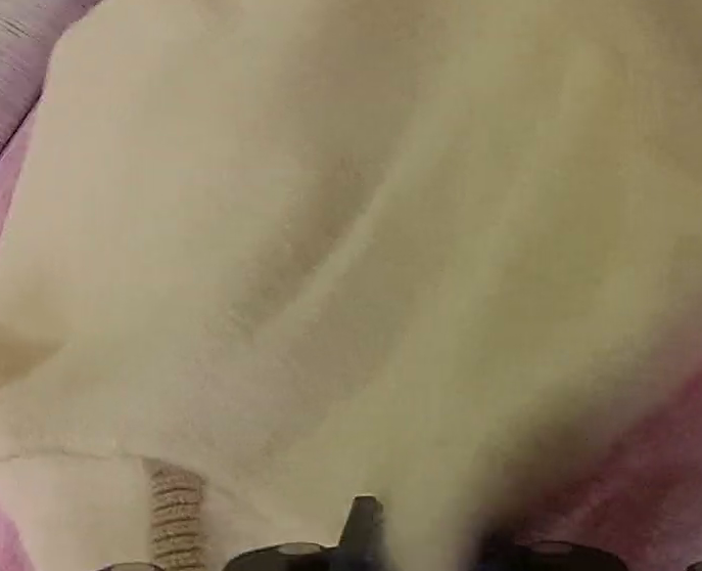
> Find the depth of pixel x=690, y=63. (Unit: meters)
0.126
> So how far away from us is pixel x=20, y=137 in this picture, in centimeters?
71.7
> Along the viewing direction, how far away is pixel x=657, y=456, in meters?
0.119
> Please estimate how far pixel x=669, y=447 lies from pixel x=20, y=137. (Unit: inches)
29.1
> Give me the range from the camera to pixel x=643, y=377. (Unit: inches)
4.5
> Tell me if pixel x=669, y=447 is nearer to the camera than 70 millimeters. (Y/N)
N
